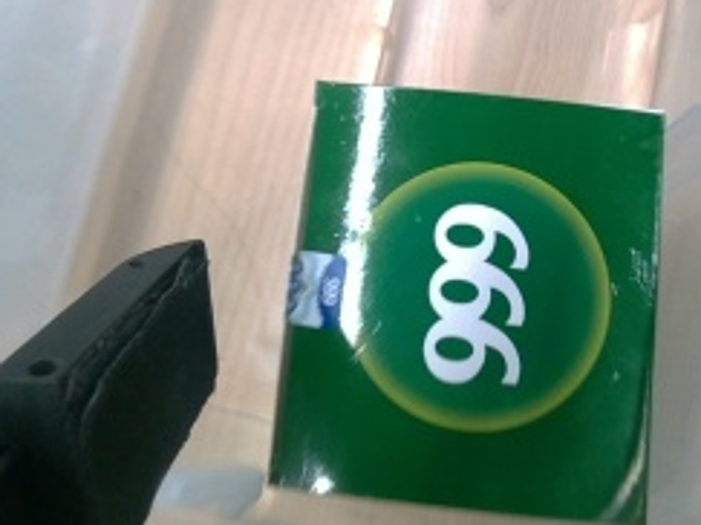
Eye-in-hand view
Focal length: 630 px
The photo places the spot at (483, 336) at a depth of 12.6 cm.
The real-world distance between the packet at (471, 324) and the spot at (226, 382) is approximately 11.1 cm.
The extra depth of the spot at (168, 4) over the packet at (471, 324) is 10.8 cm.
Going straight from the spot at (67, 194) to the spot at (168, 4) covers 7.9 cm.
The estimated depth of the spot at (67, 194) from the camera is 22.9 cm.
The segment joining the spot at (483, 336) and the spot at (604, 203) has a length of 3.8 cm.
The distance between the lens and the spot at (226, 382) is 21.3 cm.
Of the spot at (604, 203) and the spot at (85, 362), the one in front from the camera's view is the spot at (85, 362).
